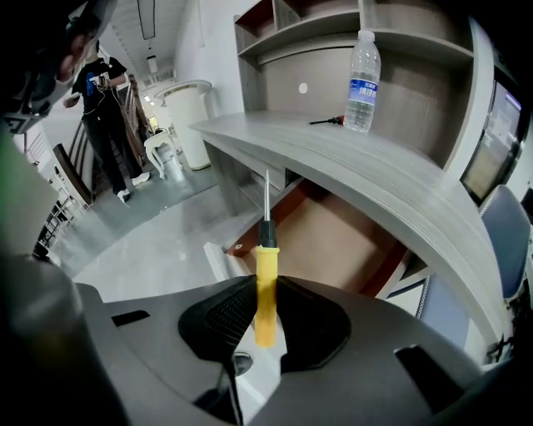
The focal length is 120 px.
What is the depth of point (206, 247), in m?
0.161
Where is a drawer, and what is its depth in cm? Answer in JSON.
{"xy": [328, 243], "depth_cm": 19.3}
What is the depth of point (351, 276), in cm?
15.7
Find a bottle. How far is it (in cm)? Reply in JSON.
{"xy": [356, 111], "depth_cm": 17.9}
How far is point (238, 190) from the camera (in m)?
0.829
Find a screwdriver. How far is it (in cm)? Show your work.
Pixel: (267, 250)
Opposite edges: (256, 259), (276, 259)
Size in pixels = 276 − 256 = 20 px
True size ≈ 1.7 cm
Depth = focal length × true size ÷ size in pixels = 120 × 1.7 ÷ 20 = 10.2 cm
